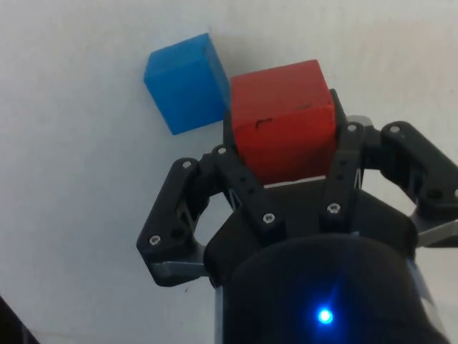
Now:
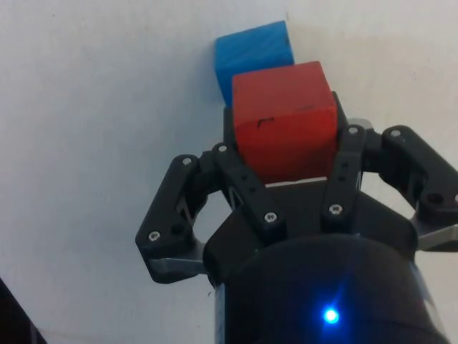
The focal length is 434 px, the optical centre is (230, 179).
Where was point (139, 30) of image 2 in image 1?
[83, 50]
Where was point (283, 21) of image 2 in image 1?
[207, 33]
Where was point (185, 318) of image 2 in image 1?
[165, 313]
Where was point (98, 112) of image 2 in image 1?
[57, 124]
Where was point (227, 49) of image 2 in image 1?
[156, 61]
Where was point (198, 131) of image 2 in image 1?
[149, 135]
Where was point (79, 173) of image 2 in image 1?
[48, 181]
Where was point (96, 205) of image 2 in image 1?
[67, 209]
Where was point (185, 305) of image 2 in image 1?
[163, 300]
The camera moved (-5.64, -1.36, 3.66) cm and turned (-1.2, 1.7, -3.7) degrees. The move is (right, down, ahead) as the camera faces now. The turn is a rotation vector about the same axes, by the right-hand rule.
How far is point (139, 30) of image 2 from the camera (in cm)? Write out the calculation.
Match in image 1: (83, 50)
Lens distortion: small
With the camera's turn undone = (83, 50) rotated by (1.2, -1.7, 3.7) degrees = (77, 29)
Disparity in x = 77 - 139 = -62 px
Pixels from centre = 77 - 230 = -153 px
Depth = (focal length × move right - pixels from centre × move ahead) / disparity = (434 × (-5.64) - (-153) × 3.66) / (-62) = (-2447.76 - (-559.98)) / (-62) = -1887.78 / (-62) = 30.4 cm
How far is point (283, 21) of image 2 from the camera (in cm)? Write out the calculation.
Match in image 1: (207, 33)
Lens distortion: small
With the camera's turn undone = (207, 33) rotated by (1.2, -1.7, 3.7) degrees = (204, 21)
Disparity in x = 204 - 283 = -79 px
Pixels from centre = 204 - 230 = -26 px
Depth = (focal length × move right - pixels from centre × move ahead) / disparity = (434 × (-5.64) - (-26) × 3.66) / (-79) = (-2447.76 - (-95.16)) / (-79) = -2352.6 / (-79) = 29.8 cm
